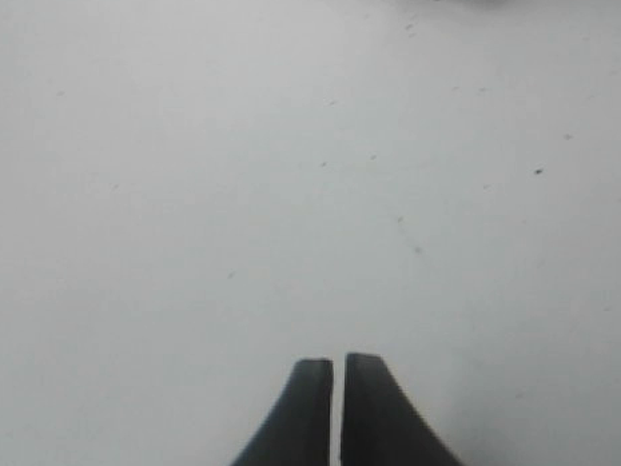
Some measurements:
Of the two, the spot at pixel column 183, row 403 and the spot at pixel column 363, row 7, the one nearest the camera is the spot at pixel column 183, row 403.
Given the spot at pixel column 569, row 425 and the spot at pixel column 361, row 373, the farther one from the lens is the spot at pixel column 569, row 425.
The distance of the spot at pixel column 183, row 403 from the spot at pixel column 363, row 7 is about 179 millimeters.
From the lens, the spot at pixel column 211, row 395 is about 227 millimeters away.
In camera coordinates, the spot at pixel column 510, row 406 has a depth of 218 millimeters.
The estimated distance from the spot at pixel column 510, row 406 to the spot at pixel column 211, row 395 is 99 millimeters.
